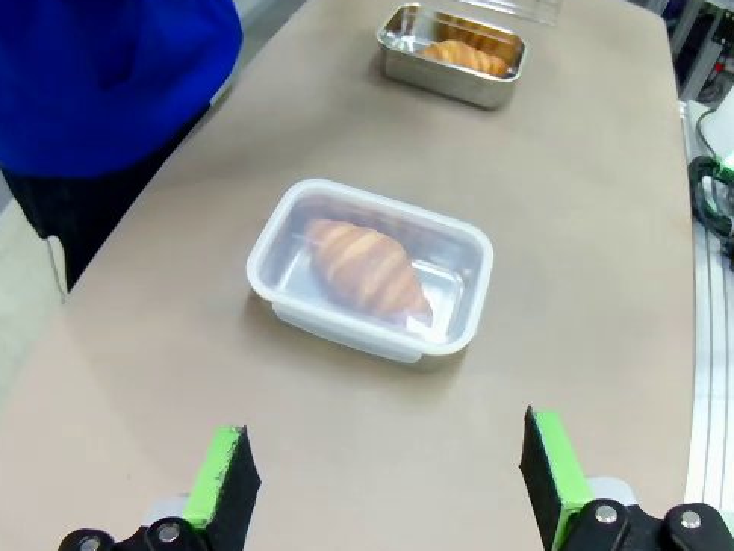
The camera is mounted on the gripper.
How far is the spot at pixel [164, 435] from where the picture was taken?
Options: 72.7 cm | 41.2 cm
41.2 cm
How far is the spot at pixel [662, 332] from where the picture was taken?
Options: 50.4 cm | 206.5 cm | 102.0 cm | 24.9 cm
50.4 cm
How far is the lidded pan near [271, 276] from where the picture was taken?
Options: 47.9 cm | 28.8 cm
47.9 cm
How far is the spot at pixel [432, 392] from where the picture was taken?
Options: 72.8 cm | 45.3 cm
45.3 cm
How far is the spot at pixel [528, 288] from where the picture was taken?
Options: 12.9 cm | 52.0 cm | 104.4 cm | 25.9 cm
52.0 cm
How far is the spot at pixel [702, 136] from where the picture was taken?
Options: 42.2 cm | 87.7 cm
87.7 cm
